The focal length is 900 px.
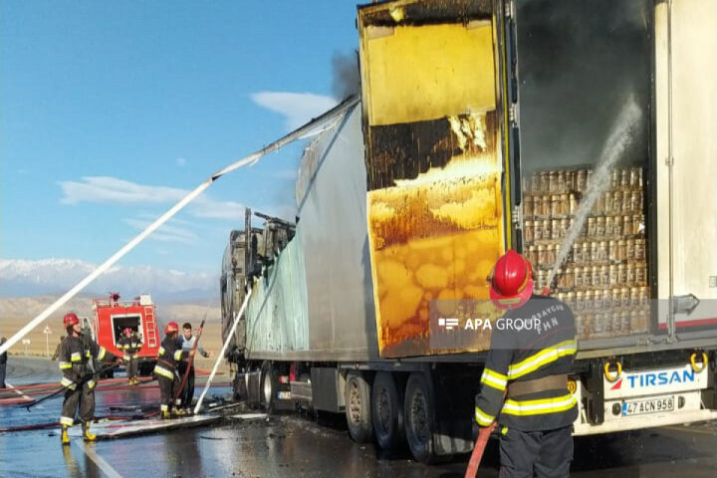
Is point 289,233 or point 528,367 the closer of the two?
point 528,367

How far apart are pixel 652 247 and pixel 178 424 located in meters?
7.71

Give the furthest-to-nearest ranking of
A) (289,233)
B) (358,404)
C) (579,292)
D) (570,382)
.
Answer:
1. (289,233)
2. (358,404)
3. (579,292)
4. (570,382)

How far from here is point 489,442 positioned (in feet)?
29.8

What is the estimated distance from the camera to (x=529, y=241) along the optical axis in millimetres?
8320

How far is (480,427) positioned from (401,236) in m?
3.04

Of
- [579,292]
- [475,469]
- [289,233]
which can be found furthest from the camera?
[289,233]

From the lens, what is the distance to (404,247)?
759 cm

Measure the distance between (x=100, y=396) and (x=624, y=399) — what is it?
18.0 metres

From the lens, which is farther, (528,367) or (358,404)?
(358,404)

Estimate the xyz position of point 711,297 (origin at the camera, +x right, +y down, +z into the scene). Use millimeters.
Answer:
(3039, 502, 7777)

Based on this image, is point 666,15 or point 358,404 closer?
point 666,15

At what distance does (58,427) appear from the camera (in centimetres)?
1449

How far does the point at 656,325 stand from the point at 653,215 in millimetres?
959

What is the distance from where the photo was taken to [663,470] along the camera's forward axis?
25.3ft

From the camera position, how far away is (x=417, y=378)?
8547 millimetres

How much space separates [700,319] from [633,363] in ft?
3.39

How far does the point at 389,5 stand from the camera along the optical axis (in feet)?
24.3

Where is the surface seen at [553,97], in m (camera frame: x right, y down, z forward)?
(1.79, -1.30, 8.29)

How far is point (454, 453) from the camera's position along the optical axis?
814 centimetres

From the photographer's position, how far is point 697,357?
23.9 ft

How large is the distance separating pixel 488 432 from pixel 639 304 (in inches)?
157

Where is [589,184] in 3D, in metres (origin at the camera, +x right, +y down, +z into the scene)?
(2.18, -0.51, 8.55)
